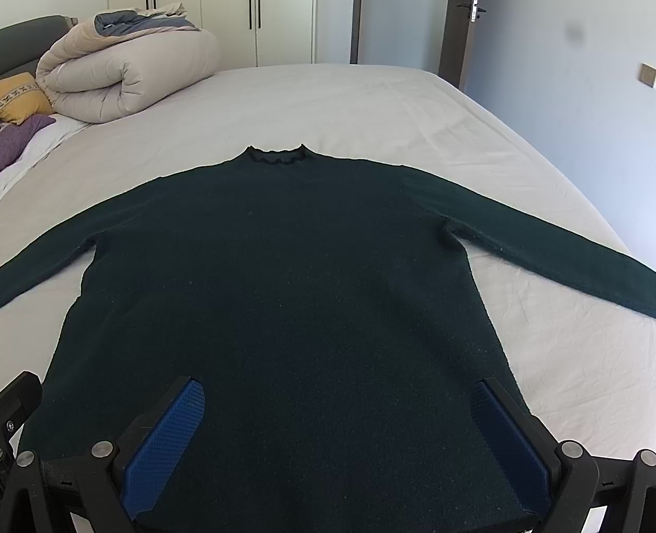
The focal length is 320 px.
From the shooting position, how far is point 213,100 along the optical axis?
3.565 ft

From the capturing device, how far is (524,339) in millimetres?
346

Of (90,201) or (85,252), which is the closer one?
(85,252)

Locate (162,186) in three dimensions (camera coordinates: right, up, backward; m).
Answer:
(-0.328, 0.162, -0.576)

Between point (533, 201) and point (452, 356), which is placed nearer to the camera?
point (452, 356)

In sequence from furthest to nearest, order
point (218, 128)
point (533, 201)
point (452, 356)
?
1. point (218, 128)
2. point (533, 201)
3. point (452, 356)

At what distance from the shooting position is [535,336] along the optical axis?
348mm

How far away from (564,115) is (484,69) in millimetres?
918

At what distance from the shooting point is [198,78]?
1370 mm

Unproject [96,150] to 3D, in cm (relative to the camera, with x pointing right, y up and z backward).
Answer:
(-73.8, 38.2, -79.8)

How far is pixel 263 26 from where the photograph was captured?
2.068 meters

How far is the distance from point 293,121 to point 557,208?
28.74 inches

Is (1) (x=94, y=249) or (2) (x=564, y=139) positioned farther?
(2) (x=564, y=139)

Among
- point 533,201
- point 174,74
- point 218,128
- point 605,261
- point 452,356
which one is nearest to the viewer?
point 452,356

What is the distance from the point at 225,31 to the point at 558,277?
2820mm

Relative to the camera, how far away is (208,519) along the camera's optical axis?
0.625 feet

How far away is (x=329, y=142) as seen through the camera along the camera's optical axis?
30.13 inches

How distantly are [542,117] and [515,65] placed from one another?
0.456 meters

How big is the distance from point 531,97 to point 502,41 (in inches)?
21.34

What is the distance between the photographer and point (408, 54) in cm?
336.8

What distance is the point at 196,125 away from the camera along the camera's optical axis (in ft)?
2.888

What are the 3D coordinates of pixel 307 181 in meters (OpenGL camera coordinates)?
(-0.037, 0.149, -0.560)

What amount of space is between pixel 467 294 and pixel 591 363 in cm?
20.9
